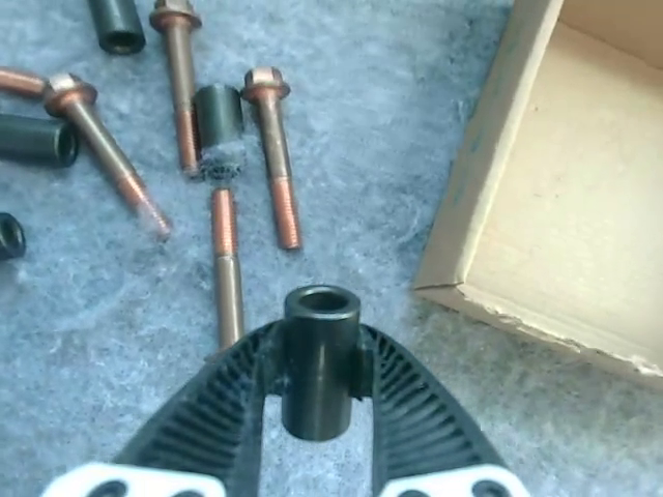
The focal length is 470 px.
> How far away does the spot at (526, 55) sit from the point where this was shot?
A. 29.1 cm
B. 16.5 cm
B
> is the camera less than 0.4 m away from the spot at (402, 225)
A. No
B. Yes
B
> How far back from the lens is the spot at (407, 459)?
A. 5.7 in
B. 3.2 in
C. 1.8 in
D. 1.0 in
B
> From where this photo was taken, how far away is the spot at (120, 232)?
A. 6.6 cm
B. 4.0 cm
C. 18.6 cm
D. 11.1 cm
C
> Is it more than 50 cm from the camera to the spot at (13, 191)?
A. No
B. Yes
A
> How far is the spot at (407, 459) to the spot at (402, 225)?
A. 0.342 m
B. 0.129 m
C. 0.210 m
B
